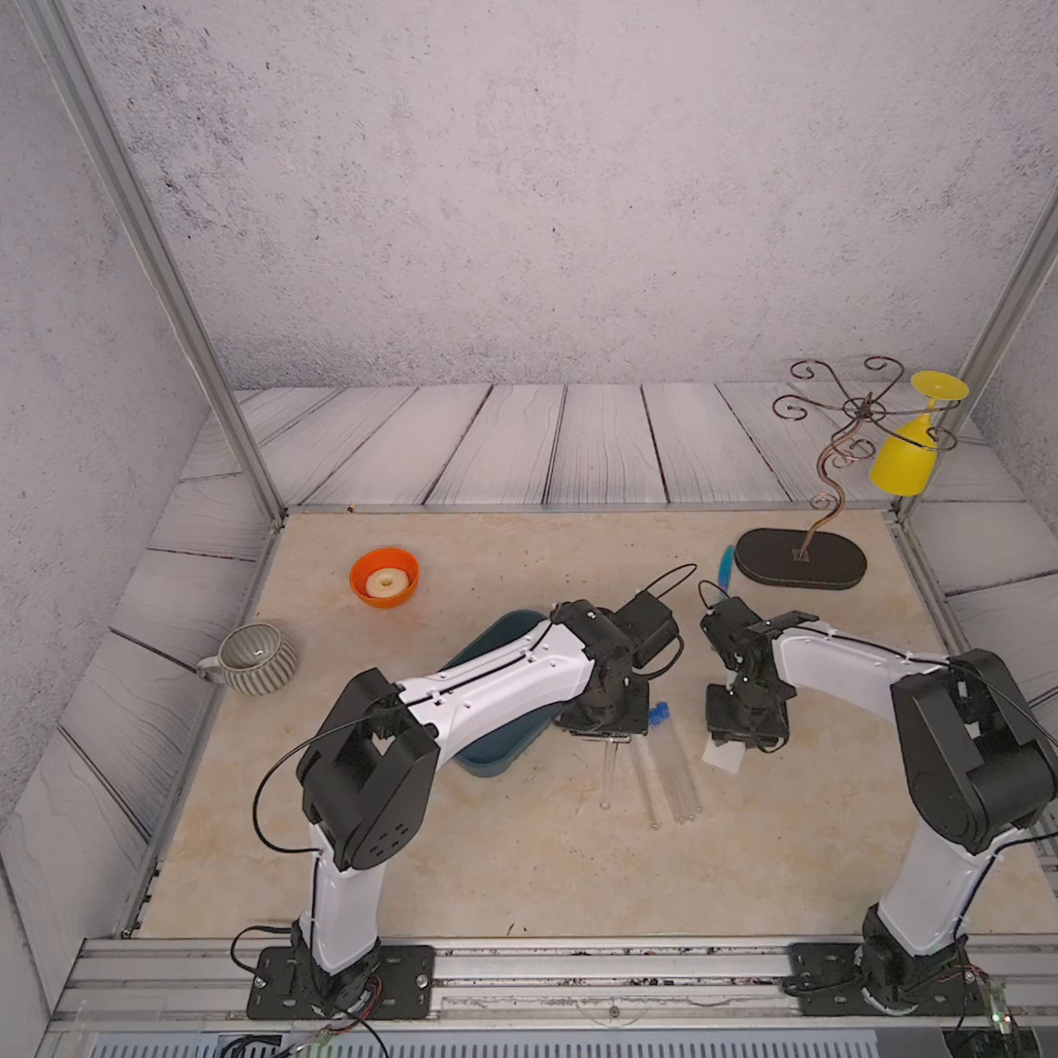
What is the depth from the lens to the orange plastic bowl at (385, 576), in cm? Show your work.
Actual size ≈ 10.8 cm
Edge pixels: (361, 600), (409, 552)
Apparent size = √((409 - 361)² + (600 - 552)²) = 68 px
Focal length ≈ 670 px
Distance from the camera = focal length × actual size / apparent size = 670 × 10.8 / 68 = 106.4 cm
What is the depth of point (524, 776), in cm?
90.8
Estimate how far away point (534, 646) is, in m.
0.584
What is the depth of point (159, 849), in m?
0.892
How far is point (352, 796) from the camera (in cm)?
49.5
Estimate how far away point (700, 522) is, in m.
1.226
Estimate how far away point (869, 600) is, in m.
1.098
